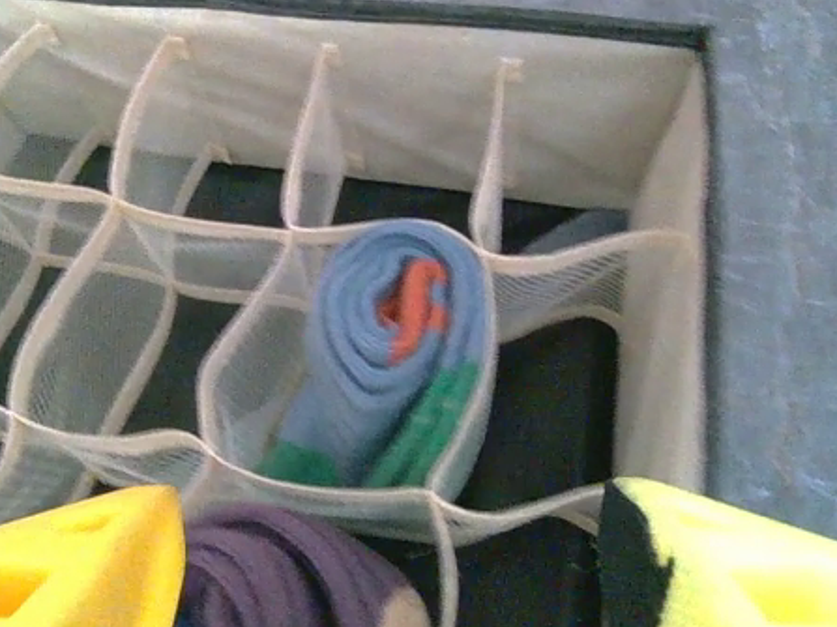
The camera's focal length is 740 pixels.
On which side should I place a label so it sits over the dark purple sock at (x=278, y=603), left or right?
1. left
2. right
1
Someone sees this photo reflected in a mirror. Which half, right or left, should they look at to find the dark purple sock at (x=278, y=603)?
1. left
2. right
2
